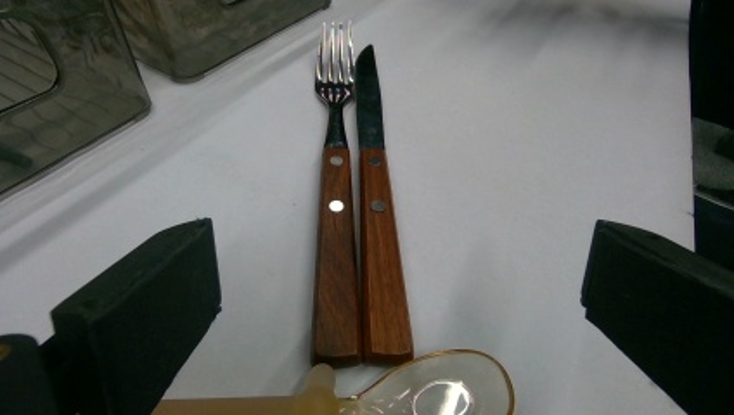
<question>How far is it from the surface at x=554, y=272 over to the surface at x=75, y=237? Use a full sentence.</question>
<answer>The surface at x=554, y=272 and the surface at x=75, y=237 are 19.3 cm apart.</answer>
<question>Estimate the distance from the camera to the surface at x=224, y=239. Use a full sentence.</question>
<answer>Looking through the camera, the surface at x=224, y=239 is about 15.1 cm away.</answer>
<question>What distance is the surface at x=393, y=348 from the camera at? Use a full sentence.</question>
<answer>The z-distance from the camera to the surface at x=393, y=348 is 11.9 cm.</answer>
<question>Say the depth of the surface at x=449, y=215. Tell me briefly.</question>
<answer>The surface at x=449, y=215 sits 17.1 cm from the camera.</answer>
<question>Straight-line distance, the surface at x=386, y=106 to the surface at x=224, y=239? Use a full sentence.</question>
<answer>Going straight from the surface at x=386, y=106 to the surface at x=224, y=239 covers 12.1 cm.</answer>
